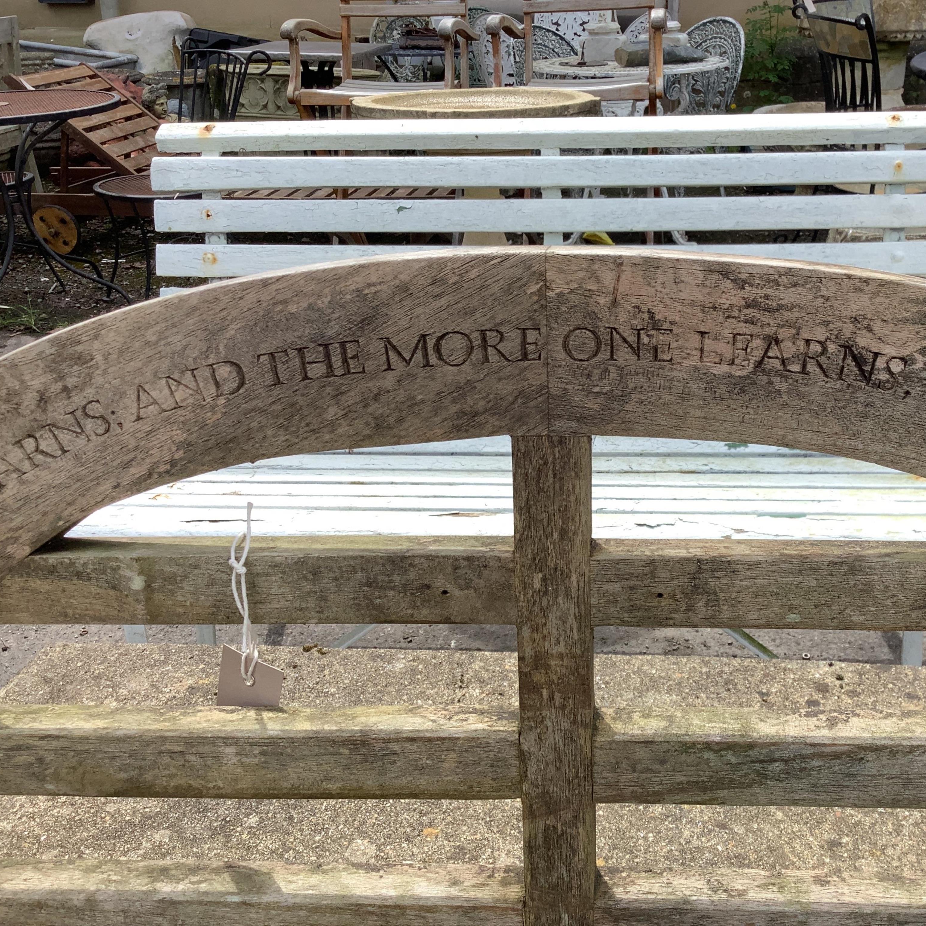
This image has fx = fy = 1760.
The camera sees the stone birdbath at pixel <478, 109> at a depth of 329.7 cm.
